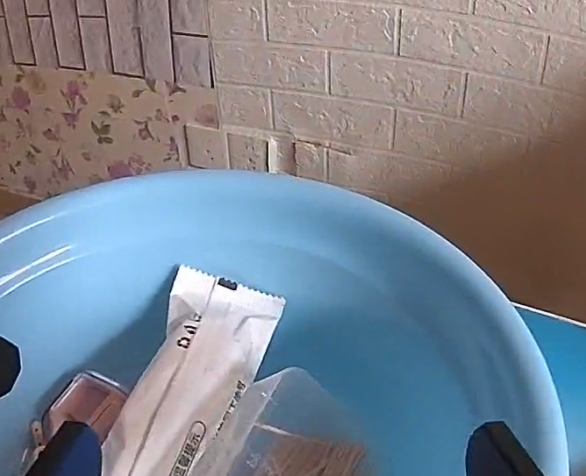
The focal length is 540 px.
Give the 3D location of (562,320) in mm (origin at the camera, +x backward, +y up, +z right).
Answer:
(-296, -48, 165)

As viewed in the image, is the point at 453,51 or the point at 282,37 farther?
the point at 282,37

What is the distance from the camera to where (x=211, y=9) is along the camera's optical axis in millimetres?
765

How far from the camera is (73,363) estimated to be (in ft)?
0.80

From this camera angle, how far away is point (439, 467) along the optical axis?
0.17 m

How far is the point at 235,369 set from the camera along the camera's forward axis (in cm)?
21.9

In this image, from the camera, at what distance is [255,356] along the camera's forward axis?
23.1 cm

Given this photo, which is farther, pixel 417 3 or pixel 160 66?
pixel 160 66

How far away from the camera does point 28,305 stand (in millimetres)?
223

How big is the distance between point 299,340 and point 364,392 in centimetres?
4.0

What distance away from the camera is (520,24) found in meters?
0.60

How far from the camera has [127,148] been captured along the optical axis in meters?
1.02

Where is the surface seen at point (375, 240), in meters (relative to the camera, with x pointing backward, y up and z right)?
(-0.218, -0.001, 0.033)

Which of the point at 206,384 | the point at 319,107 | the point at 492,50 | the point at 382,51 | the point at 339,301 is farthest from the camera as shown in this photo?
the point at 319,107

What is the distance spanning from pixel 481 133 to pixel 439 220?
0.17m

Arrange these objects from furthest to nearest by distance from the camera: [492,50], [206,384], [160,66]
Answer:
[160,66]
[492,50]
[206,384]

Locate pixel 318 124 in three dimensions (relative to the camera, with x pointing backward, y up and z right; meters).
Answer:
(-0.814, 0.175, 0.040)

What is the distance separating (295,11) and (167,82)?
27.9 centimetres

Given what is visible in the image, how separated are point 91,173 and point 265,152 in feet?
1.47

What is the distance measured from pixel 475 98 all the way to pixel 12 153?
1071 millimetres

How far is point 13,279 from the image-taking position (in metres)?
0.22

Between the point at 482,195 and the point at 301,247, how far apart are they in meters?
0.60
